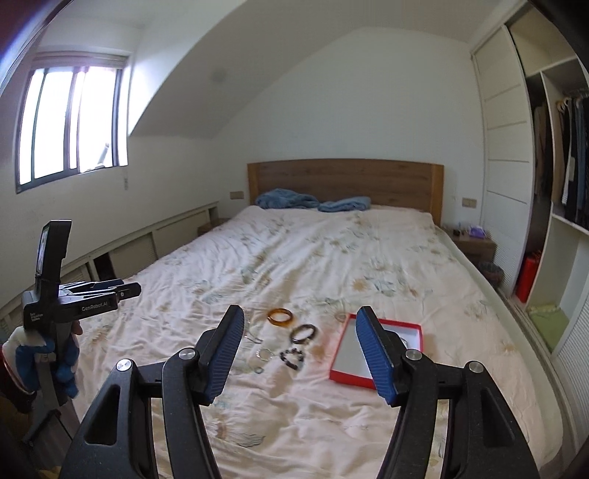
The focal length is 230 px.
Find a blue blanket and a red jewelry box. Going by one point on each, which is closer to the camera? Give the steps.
Blue blanket: at (279, 198), depth ≈ 176.4 cm
Red jewelry box: at (346, 361), depth ≈ 48.8 cm
Compare the depths: 48.8 < 176.4
Answer: red jewelry box
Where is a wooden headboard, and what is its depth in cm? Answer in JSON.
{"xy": [391, 183], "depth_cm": 182.5}
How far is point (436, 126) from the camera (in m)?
1.553
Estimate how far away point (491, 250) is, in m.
1.422
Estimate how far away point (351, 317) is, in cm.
59.2
